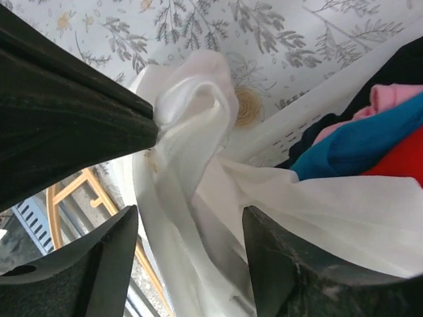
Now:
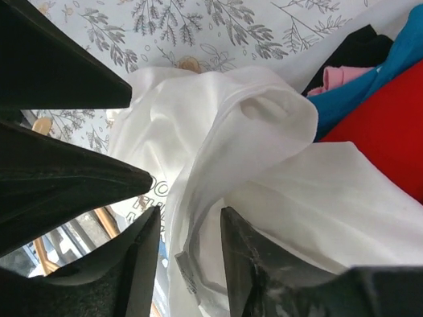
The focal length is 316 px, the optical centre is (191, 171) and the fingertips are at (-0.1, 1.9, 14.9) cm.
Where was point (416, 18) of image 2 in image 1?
out of view
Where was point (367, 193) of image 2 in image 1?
out of view
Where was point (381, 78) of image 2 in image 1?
out of view
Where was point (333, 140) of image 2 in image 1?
[385, 174]
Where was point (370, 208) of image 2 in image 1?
out of view
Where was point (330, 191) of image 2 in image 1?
[384, 233]
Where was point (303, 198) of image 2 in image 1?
[352, 238]
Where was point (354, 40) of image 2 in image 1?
[406, 54]
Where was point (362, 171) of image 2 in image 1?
out of view
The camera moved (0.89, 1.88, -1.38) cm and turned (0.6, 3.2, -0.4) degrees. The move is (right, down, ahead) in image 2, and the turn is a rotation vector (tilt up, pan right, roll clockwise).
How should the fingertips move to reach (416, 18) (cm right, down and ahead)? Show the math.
Match in image 1: out of view, so can't triangulate
Depth by eye ~ 18.5 cm
Right of the camera ~ 13.4 cm
Down from the camera ~ -9.0 cm
Offset = (right, down, depth) - fingertips = (13.4, -9.0, 18.5) - (-0.1, 1.9, 14.9) = (13.5, -10.9, 3.6) cm
Would the fingertips close on that exact spot? no
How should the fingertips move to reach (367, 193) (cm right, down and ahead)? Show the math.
Match in image 1: out of view, so can't triangulate
Depth by eye ~ 14.7 cm
Right of the camera = (x - centre x) * depth / focal length = (367 - 191) * 14.7 / 316 = 8.2 cm
Down from the camera = (y - centre y) * depth / focal length = (193 - 171) * 14.7 / 316 = 1.0 cm
Offset = (right, down, depth) - fingertips = (8.2, 1.0, 14.7) - (-0.1, 1.9, 14.9) = (8.3, -0.9, -0.2) cm
Would the fingertips close on that exact spot? no
